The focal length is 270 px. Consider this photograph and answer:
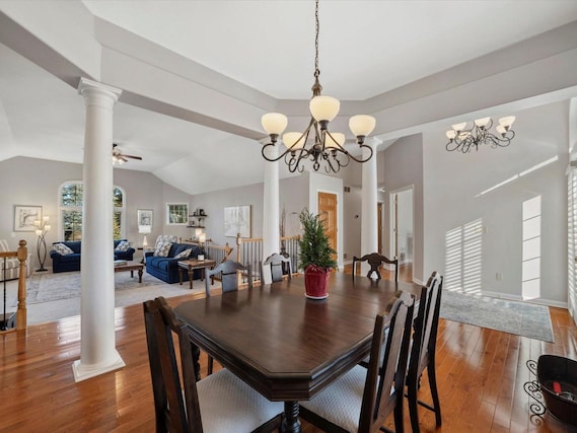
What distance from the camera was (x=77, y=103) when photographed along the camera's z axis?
12.8 ft

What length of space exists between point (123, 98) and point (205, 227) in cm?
753

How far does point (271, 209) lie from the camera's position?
3693 millimetres

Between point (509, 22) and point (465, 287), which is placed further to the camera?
point (465, 287)

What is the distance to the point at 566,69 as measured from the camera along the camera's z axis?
7.32 feet

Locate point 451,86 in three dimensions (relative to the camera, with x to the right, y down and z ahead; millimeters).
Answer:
(1754, -1392, 2825)

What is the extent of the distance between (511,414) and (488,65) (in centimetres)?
299

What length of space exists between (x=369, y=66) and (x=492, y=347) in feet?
10.5

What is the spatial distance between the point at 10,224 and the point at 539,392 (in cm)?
1070

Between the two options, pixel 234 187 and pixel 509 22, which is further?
pixel 234 187

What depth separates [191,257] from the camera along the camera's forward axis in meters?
6.59

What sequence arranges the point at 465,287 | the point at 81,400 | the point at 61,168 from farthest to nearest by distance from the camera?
the point at 61,168
the point at 465,287
the point at 81,400

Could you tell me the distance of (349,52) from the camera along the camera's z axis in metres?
2.57

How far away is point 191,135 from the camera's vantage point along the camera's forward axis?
573 cm

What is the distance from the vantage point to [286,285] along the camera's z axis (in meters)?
2.32

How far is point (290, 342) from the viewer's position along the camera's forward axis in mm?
1188

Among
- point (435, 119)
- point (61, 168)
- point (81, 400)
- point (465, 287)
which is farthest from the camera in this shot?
point (61, 168)

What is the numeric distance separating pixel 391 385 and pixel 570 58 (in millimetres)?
3010

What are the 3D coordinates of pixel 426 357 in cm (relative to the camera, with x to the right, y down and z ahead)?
(91, 93, 173)

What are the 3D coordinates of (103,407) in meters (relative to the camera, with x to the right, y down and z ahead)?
(-1.30, 1.35, 1.89)

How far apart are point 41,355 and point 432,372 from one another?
3418 millimetres

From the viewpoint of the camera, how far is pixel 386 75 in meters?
2.97

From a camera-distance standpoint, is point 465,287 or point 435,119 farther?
point 465,287
